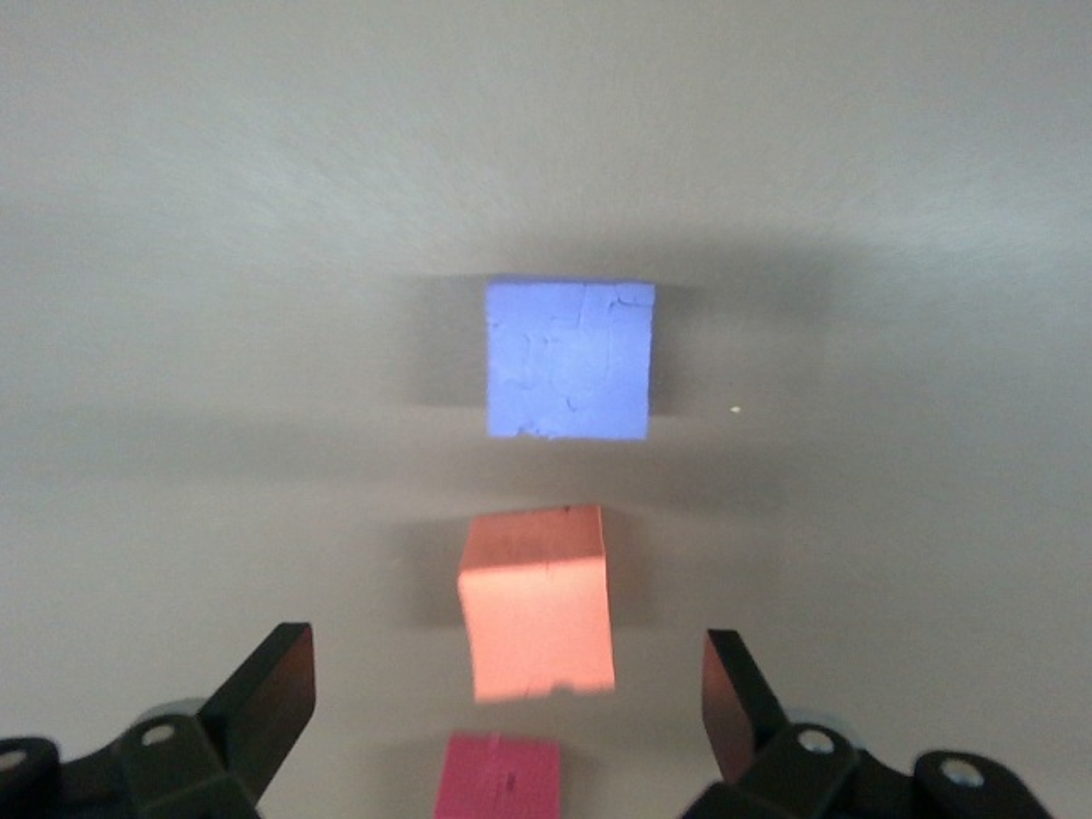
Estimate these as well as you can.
The purple-blue cube at pixel (569, 362) is approximately 2.4 in in width.
The depth of the pinkish-red cube at pixel (500, 778) is 13.2 in.
From the orange block at pixel (538, 603) to the pinkish-red cube at pixel (500, 778) it is 4.9 in.
